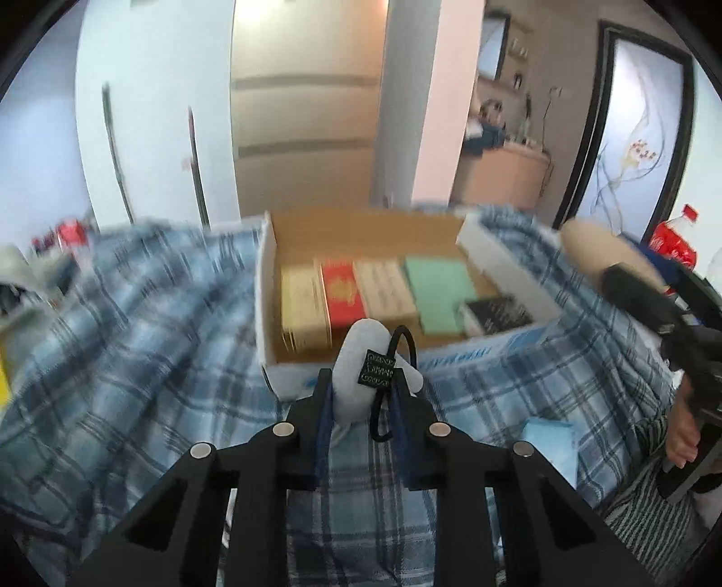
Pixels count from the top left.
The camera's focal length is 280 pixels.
<question>quick q: point (x=183, y=146) under 60 centimeters from the cam?</question>
<answer>No.</answer>
<question>How much further from the camera does point (x=358, y=179) appear to be than point (x=425, y=426) in centimeters? Tell me briefly.</question>
<answer>Depth difference is 93.0 centimeters.</answer>
<question>Estimate the distance that separates point (x=183, y=146) and point (x=484, y=327). Answer in centimeters. Tell me briefly.</question>
<answer>About 152.3 centimeters.</answer>
<question>Compare the depth of point (x=319, y=346) and point (x=542, y=247); which is closer to the camera? Tell me briefly.</question>
<answer>Point (x=319, y=346) is closer to the camera.</answer>
<question>From the camera, how far is point (x=484, y=327) in centimeters? Tell me briefly.</question>
<answer>Roughly 20.5 centimeters from the viewpoint.</answer>
<question>From the camera, how far is point (x=439, y=381) in centimeters? Tell me briefly.</question>
<answer>That's 19.6 centimeters.</answer>
